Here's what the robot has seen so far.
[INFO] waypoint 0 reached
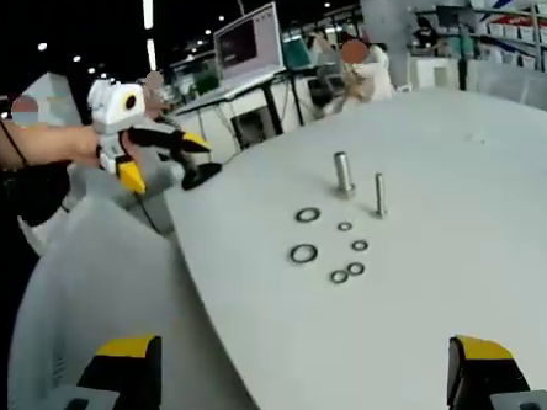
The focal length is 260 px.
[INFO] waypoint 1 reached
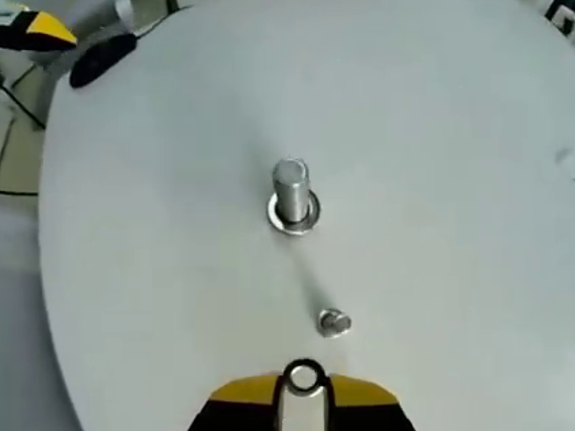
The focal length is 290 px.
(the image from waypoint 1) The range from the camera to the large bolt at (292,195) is 6.2 inches.
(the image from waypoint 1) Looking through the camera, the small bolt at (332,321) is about 6.9 inches away.
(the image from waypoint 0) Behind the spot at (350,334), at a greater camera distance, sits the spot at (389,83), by 64.9 inches.
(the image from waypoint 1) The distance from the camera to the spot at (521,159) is 8.9 inches.
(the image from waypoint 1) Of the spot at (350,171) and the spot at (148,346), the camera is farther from the spot at (350,171).
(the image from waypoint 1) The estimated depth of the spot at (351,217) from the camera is 8.2 inches.
